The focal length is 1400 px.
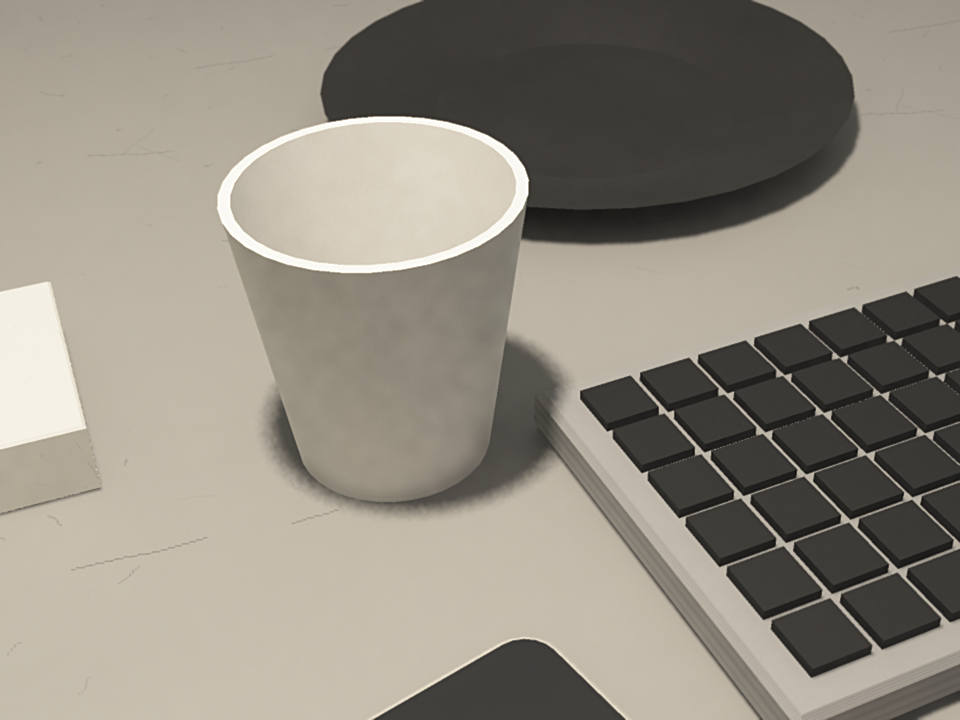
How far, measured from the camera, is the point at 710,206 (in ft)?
1.645

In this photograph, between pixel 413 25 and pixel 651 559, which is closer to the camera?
pixel 651 559

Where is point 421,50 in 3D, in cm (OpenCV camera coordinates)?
(-2.5, -13.0, 59.0)

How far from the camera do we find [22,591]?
0.358 metres

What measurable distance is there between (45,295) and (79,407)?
2.34 inches

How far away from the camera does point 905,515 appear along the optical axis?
34.6 centimetres

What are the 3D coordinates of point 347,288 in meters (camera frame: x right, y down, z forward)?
(-0.031, -0.017, 0.326)

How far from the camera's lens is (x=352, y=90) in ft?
1.811

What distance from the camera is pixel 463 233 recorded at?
1.277ft

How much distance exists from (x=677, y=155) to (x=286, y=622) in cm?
25.7

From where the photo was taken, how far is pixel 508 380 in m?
0.423

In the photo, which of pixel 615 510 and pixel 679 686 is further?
pixel 615 510

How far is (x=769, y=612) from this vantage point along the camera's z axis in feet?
1.061

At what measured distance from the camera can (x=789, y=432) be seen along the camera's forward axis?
0.373 m

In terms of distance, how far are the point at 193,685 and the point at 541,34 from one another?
366mm

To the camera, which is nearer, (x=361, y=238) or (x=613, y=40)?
(x=361, y=238)

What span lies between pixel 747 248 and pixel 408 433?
17.0cm

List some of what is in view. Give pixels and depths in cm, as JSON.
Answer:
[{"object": "plate", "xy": [606, 90], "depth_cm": 57.0}]
